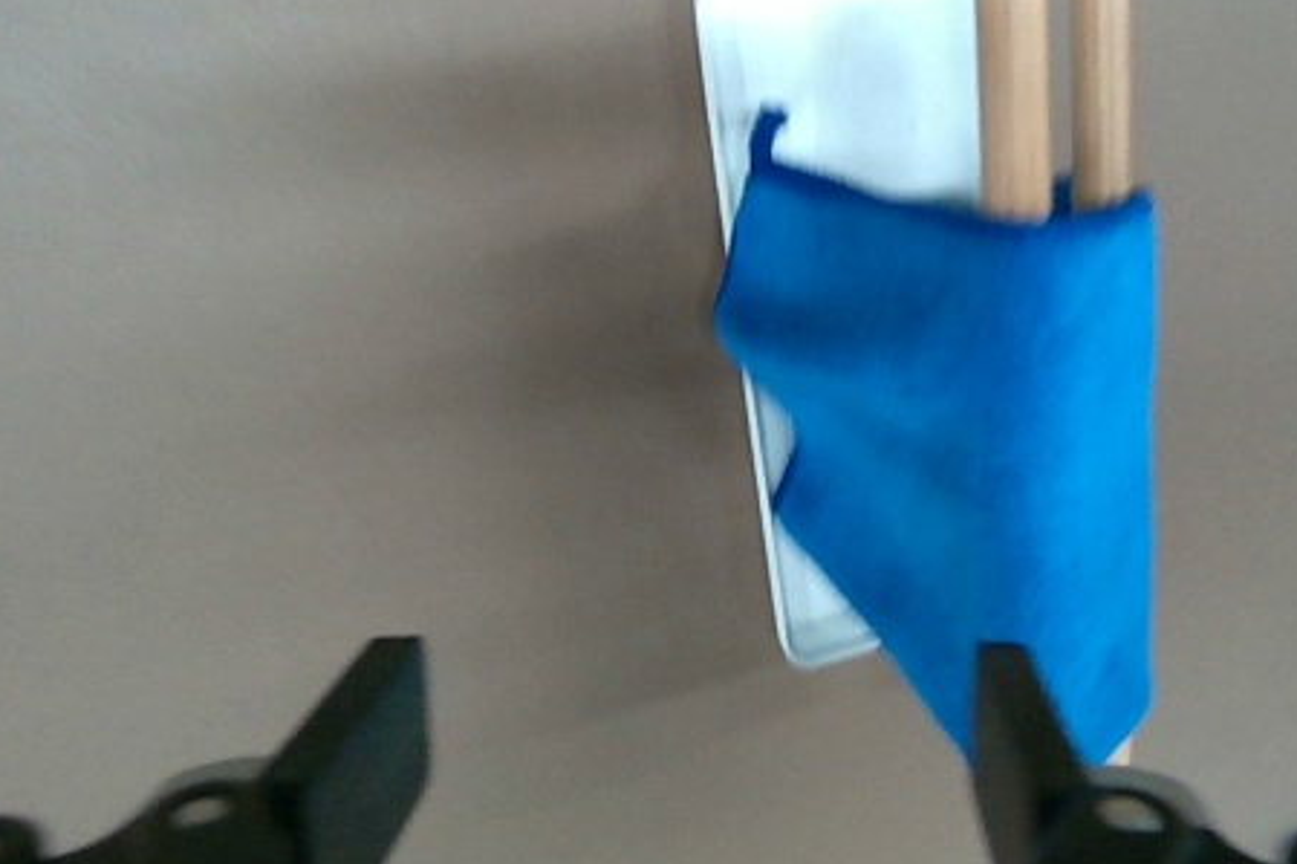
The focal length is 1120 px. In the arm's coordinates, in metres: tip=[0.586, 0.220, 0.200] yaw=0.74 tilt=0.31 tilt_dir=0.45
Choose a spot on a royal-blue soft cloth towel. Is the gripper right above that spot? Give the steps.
Royal-blue soft cloth towel: pixel (954, 356)
Spot straight below the gripper: (544, 395)
Offset right in the image ≈ 0.086 m
Offset up in the image ≈ 0.029 m
Image right, in the arm's axes = (cos(yaw), sin(yaw)) = (cos(0.74), sin(0.74)) = (0.738, 0.674)
Image up, in the arm's axes = (-sin(yaw), cos(yaw)) = (-0.674, 0.738)
Move = offset right · image right + offset up · image up = 0.086 · (0.738, 0.674) + 0.029 · (-0.674, 0.738) = (0.044, 0.079) m
New position = tip + move = (0.586, 0.220) + (0.044, 0.079) = (0.630, 0.299) m
Length of the move = √(0.044² + 0.079²) = 0.090 m
Lined up (within 0.02 m)? 0.090 ≥ 0.02, so no
